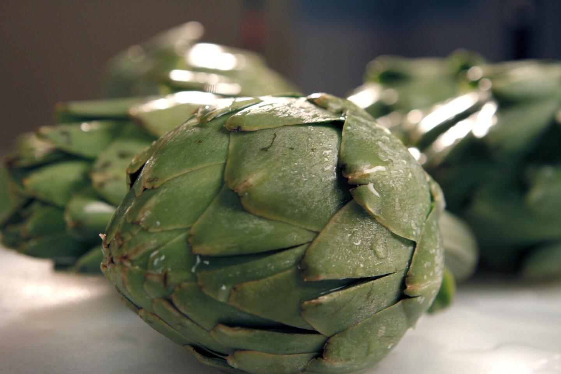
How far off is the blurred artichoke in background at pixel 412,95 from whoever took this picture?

about 312 mm

